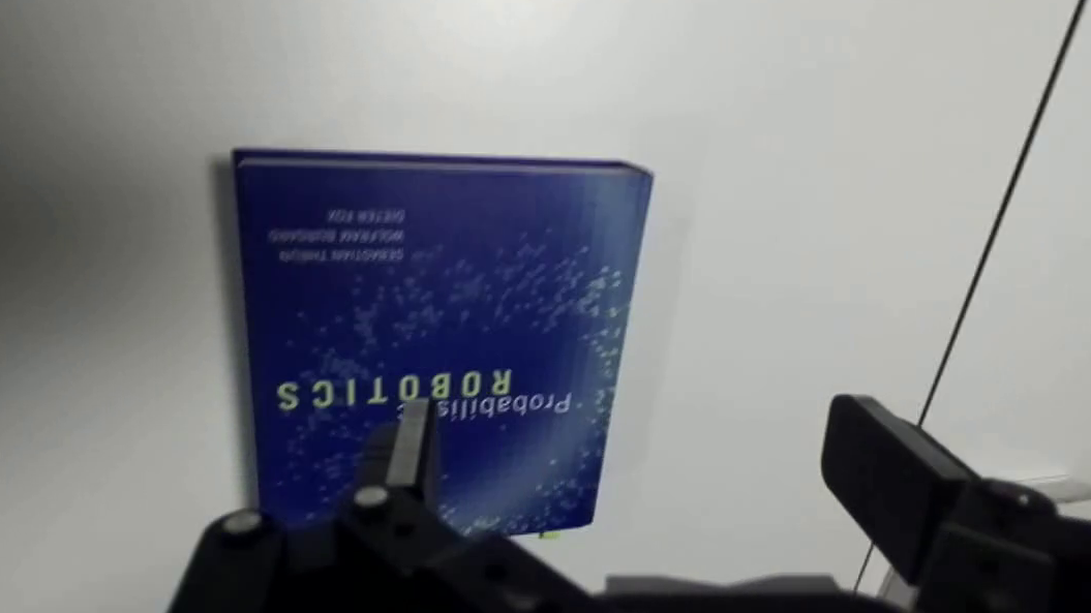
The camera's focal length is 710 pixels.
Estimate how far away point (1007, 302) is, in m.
0.549
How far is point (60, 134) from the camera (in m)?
0.318
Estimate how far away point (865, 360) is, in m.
0.529
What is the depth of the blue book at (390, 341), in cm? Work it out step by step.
Physical size ~ 20.5 cm
Edge pixels: (248, 337), (621, 350)
Apparent size = sqrt((621 - 248)**2 + (350 - 337)**2) = 373 px
Distance = focal length * physical size / apparent size = 710 * 20.5 / 373 = 39.0 cm
